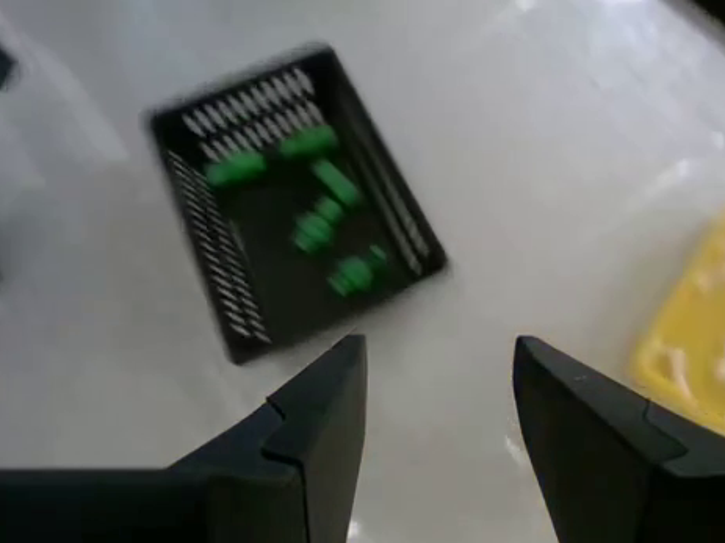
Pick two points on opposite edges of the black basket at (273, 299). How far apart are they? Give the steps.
True size ≈ 14.5 cm
Edges: (238, 79), (342, 317)
Apparent size = √((342 − 238)² + (317 − 79)²) = 260 px
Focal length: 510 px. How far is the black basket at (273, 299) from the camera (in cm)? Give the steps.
Distance from the camera = focal length × true size / apparent size = 510 × 14.5 / 260 = 28.4 cm
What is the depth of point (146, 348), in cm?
28.7
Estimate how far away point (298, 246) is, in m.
0.301
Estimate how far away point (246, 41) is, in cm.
35.8
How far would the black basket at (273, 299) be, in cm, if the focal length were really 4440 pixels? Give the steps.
Distance from the camera = focal length × true size / apparent size = 4440 × 14.5 / 260 = 247.6 cm
